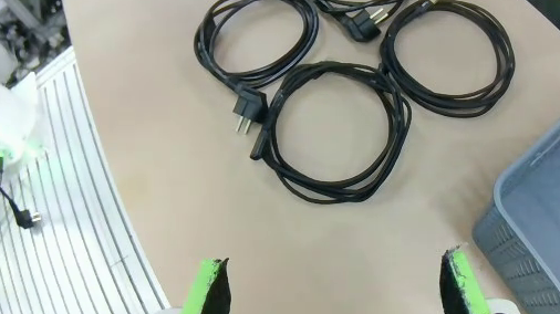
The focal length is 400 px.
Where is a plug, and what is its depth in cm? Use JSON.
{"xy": [252, 104], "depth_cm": 43.4}
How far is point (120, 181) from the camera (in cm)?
45.7
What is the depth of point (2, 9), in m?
1.536
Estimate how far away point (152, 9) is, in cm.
56.6
